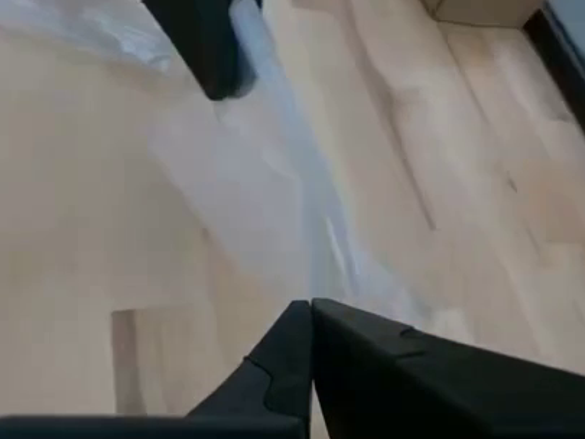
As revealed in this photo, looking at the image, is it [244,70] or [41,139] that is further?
[41,139]

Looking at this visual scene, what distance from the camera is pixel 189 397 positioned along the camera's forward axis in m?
0.181

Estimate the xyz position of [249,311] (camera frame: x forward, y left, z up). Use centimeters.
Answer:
(20.8, 2.0, -4.1)

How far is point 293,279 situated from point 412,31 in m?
0.241

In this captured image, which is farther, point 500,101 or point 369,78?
point 500,101

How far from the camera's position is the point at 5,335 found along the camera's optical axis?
0.167 m

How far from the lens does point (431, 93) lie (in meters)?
0.336

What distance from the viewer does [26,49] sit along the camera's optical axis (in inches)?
9.14

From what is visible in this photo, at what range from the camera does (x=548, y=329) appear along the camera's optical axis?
268mm

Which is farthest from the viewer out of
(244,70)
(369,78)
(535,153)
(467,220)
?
(535,153)

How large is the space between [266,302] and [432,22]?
28.5 centimetres

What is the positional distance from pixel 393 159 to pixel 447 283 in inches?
3.21

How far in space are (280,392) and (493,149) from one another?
309 millimetres

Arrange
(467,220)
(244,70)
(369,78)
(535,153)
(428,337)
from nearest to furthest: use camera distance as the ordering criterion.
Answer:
(428,337)
(244,70)
(467,220)
(369,78)
(535,153)

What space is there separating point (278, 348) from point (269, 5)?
29.4 centimetres

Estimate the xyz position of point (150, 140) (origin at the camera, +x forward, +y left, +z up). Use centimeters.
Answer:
(23.3, 7.2, 4.0)

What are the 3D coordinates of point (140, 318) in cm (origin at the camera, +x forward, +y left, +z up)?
(18.9, 6.3, -4.1)

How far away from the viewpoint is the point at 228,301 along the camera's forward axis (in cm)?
20.7

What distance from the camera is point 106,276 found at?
0.192m

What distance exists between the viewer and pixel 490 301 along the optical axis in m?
0.263

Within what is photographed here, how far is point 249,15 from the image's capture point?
10.8 cm

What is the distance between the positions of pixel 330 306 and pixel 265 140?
17.5cm

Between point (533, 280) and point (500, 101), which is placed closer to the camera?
point (533, 280)
